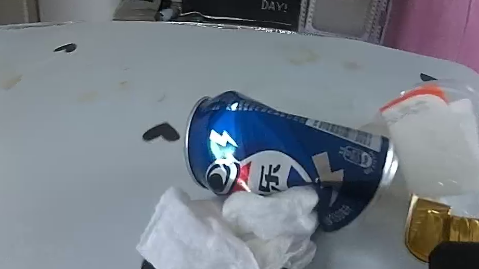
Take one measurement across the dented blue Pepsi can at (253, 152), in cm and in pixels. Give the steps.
Real size ~ 10.0 cm
Endpoints: (186, 132), (378, 190)
Size in the image = sqrt((378 - 186)**2 + (190 - 132)**2) = 201 px
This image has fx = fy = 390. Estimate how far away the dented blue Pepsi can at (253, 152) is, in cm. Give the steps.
Depth = focal length * real size / size in the image = 390 * 10.0 / 201 = 19.4 cm
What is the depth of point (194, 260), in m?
0.138
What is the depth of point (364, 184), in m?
0.175
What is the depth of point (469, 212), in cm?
22.4
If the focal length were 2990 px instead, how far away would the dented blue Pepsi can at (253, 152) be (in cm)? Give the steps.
Depth = focal length * real size / size in the image = 2990 * 10.0 / 201 = 148.8 cm
